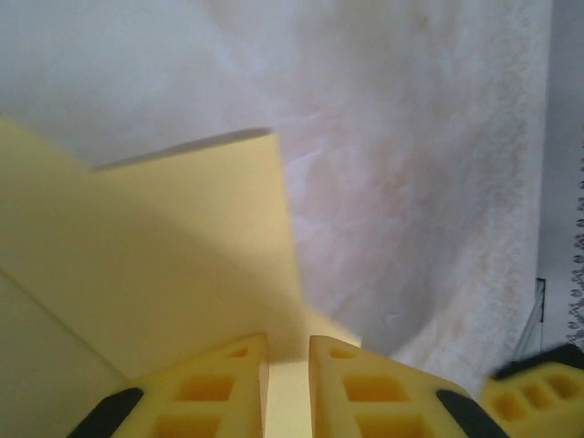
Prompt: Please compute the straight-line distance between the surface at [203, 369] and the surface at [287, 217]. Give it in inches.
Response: 2.4 in.

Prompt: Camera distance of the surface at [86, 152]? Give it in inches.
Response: 2.9 in.

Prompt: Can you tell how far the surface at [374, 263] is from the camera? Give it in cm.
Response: 16.7 cm.

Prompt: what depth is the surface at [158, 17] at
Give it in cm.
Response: 8.2 cm.

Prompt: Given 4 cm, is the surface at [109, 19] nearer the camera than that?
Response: No.

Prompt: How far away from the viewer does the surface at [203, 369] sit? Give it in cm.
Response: 7.3 cm.

